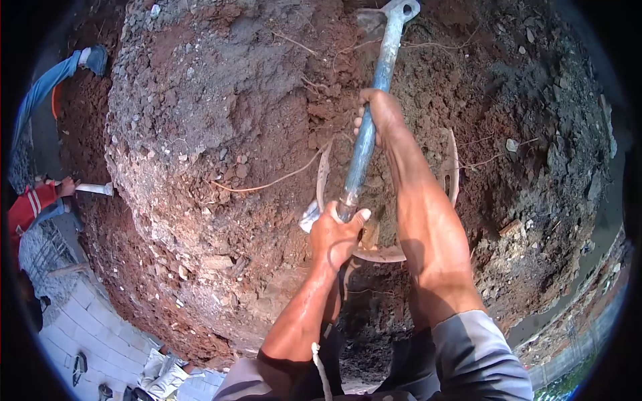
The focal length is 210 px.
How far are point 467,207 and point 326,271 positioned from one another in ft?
1.656

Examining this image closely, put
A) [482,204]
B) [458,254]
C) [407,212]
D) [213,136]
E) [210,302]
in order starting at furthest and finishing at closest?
[210,302] > [482,204] > [213,136] > [407,212] > [458,254]

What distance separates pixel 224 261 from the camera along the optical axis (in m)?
0.513

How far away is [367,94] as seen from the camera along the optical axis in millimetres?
299

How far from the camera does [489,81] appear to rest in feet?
1.153

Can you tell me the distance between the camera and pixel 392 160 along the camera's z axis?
295 mm

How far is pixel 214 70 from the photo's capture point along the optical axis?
9.43 inches

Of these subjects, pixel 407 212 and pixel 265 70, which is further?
pixel 265 70

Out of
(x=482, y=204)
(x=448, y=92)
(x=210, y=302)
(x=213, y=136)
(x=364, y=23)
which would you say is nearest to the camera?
(x=213, y=136)

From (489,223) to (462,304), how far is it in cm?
42.2

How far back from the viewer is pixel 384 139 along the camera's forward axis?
0.996 ft

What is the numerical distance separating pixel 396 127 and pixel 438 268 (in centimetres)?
20.5

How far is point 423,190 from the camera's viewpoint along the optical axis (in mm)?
249

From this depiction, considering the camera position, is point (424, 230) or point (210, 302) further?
point (210, 302)

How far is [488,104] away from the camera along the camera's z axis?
1.240 ft

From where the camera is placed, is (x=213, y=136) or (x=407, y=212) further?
(x=213, y=136)

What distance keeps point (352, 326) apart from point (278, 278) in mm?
298

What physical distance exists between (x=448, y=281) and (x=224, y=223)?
1.531ft

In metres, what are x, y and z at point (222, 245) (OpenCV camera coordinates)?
(-0.269, 0.123, 0.495)

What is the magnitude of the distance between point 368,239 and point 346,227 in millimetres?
264

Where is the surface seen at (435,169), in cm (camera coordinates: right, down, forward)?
(33.4, -9.1, 54.9)

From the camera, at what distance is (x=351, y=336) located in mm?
563

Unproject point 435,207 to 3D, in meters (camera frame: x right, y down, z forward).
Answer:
(0.142, 0.010, 0.237)
